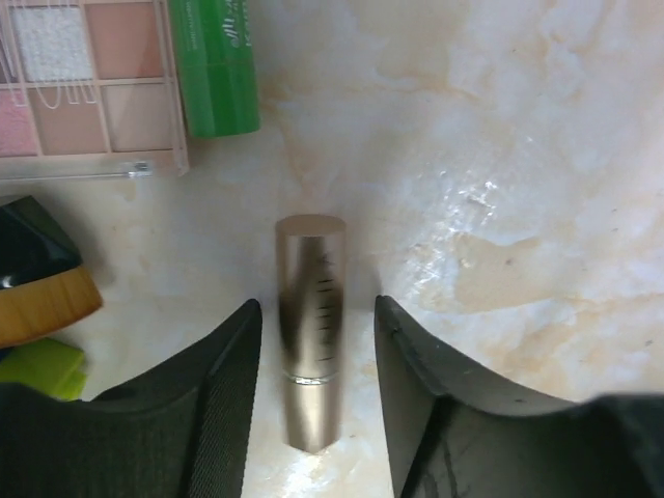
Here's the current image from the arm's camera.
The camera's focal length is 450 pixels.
(1) How much distance separates the camera from the surface at column 131, row 293? Give it in cm.
Solution: 14.6cm.
(2) Give the 3D distance separating the surface at column 309, row 270 and the surface at column 40, row 64. Give it in cm.
Solution: 8.9cm.
(3) distance camera the surface at column 260, row 103
Give it in cm.
Solution: 12.8cm.
(4) depth from camera for the surface at column 309, row 270
Give it in cm.
Solution: 12.6cm.
(5) Is the surface at column 40, row 64 more in the foreground than the surface at column 599, row 232? Return a boolean.
Solution: True
(6) What is the distance between the camera and the surface at column 478, row 394? Give it in cm.
Solution: 7.1cm.
(7) What's the depth of the surface at column 564, row 395 in this frame? Give it in cm.
Solution: 17.4cm.
(8) Calculate the distance from the surface at column 599, row 232 to the surface at column 478, row 394. Give it in cm.
Solution: 10.6cm.
